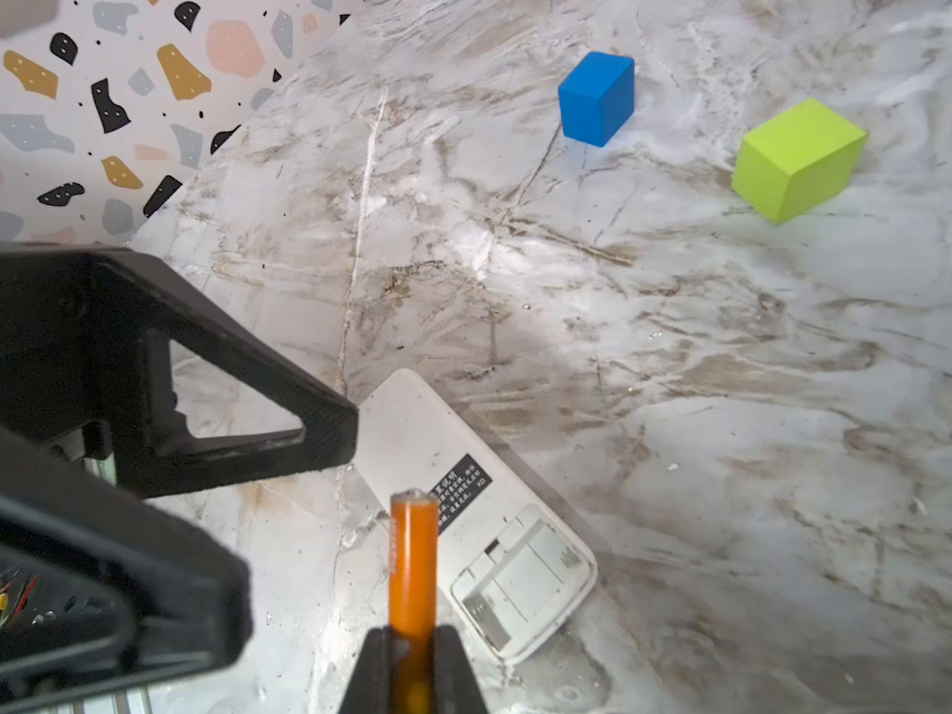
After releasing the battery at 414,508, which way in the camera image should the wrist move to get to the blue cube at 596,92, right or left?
Right.
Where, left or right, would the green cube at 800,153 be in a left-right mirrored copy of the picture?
Left.
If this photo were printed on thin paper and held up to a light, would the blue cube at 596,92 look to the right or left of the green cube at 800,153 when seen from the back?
Right.
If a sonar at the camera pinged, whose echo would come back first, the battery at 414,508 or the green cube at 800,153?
The battery.
